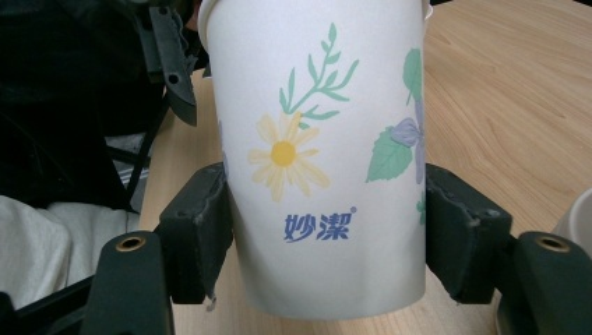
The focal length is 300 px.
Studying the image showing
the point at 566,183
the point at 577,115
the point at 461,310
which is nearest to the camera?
the point at 461,310

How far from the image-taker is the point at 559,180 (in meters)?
0.24

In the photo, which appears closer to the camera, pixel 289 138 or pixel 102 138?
pixel 289 138

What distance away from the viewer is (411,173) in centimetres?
7.6

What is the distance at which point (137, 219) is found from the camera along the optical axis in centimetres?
34.7

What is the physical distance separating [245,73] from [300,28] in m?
0.02

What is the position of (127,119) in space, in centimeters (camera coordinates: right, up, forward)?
(-75.6, 21.6, 136.3)

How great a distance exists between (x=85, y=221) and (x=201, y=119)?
16.9cm

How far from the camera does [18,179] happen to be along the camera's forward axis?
1.004ft

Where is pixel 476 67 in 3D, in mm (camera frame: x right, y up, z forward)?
(215, 118, 356)

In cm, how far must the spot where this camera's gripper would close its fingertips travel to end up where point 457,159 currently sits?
20.6

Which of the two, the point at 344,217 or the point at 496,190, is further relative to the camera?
the point at 496,190

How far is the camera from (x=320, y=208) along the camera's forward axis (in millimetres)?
72

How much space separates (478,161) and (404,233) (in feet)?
0.75

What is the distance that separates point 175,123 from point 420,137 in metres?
0.36

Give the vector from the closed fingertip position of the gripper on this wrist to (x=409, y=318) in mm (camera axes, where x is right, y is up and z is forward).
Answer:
(63, -89, 77)

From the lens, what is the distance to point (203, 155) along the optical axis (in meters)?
0.33

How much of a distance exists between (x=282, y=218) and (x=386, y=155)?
29 millimetres

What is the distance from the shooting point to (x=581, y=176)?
0.23 metres

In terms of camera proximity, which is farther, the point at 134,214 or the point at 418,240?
the point at 134,214

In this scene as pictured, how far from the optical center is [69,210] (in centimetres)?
31.6

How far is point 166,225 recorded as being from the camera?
6.7 cm

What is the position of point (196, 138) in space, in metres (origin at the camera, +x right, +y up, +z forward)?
(-0.117, 0.033, 0.357)

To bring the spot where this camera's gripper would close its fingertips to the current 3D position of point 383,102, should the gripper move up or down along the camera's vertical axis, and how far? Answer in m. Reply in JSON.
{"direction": "up", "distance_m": 0.022}

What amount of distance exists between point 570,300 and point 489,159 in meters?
0.25

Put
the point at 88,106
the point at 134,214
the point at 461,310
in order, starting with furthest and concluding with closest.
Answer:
the point at 88,106 → the point at 134,214 → the point at 461,310

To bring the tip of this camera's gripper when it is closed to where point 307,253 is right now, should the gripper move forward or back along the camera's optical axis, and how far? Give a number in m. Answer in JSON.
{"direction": "back", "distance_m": 0.038}
